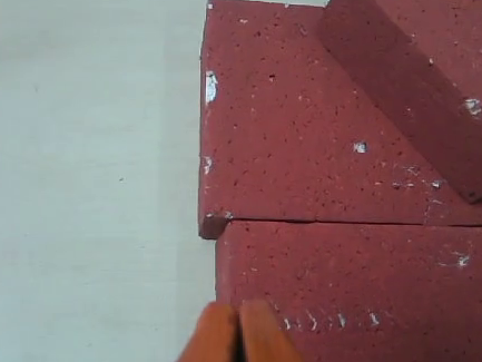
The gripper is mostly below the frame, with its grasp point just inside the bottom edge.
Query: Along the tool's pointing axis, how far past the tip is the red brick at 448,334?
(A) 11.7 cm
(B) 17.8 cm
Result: A
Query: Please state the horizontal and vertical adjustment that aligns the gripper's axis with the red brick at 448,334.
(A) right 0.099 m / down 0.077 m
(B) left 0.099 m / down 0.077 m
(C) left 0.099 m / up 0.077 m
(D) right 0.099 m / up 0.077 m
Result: A
